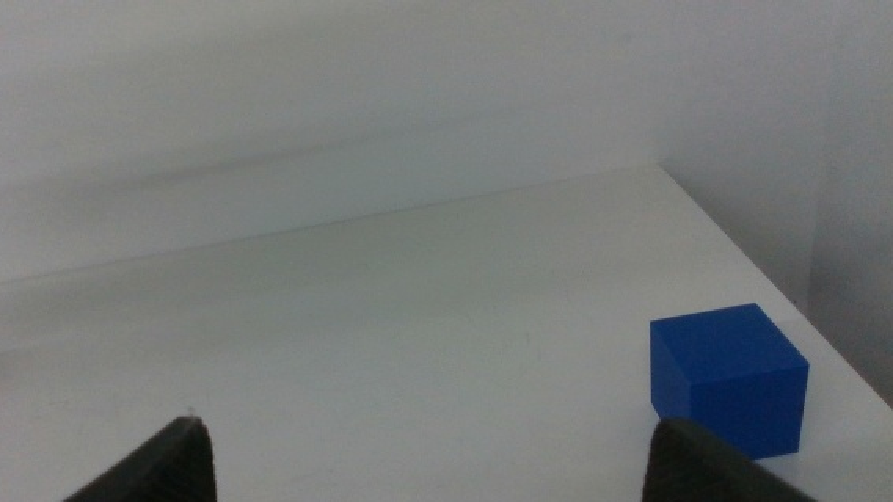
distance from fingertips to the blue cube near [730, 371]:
216 millimeters
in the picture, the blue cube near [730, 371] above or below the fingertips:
above
